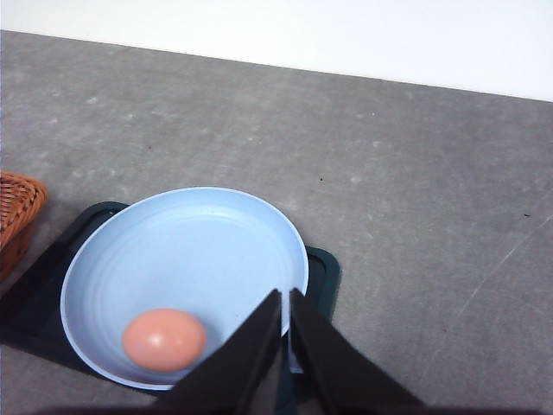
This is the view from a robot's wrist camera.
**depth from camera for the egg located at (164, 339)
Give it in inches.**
It's roughly 10.8 in from the lens.

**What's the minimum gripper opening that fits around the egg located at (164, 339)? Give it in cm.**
I'd put it at 5.9 cm.

